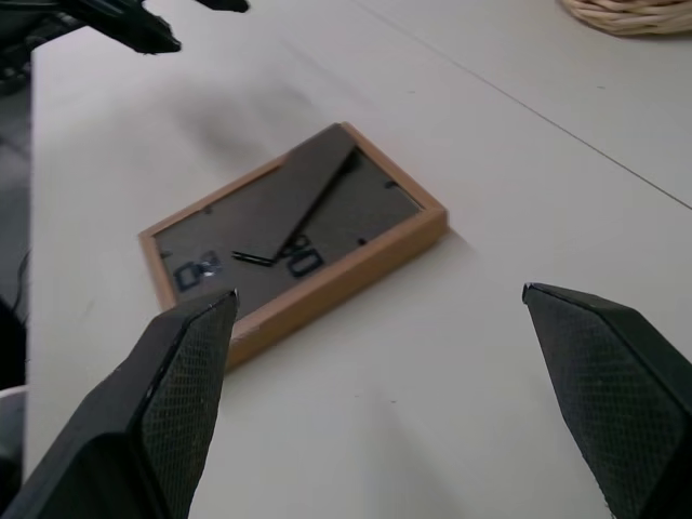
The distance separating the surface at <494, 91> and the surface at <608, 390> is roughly 30.0 centimetres.
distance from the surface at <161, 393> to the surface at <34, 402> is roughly 25.3 centimetres
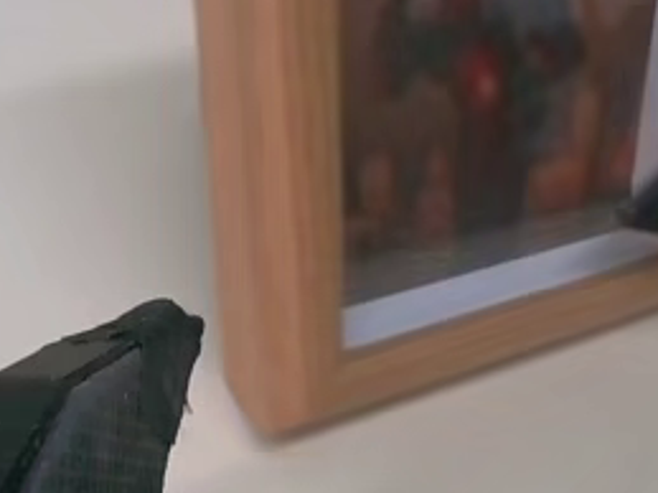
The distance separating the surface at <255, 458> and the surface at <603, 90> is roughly 10.2 centimetres.
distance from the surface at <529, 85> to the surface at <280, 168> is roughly 5.8 centimetres
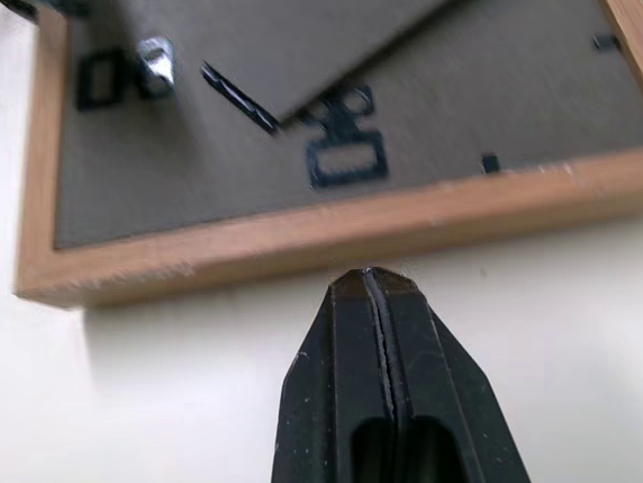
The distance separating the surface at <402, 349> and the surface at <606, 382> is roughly 7.3 centimetres.
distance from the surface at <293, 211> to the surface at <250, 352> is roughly 3.9 centimetres
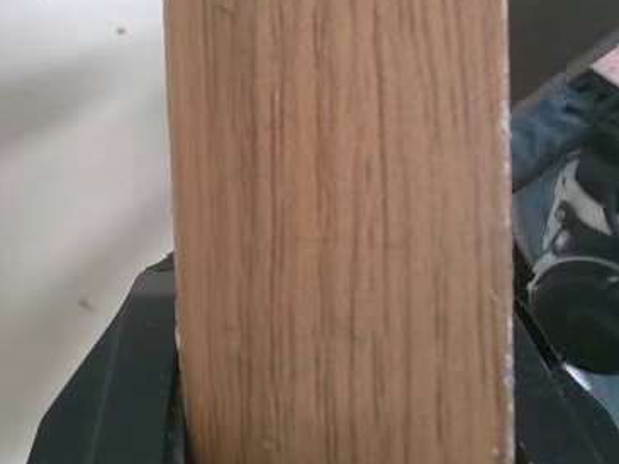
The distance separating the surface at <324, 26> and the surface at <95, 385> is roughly 4.2 centimetres.
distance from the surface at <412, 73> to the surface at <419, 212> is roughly 1.3 centimetres
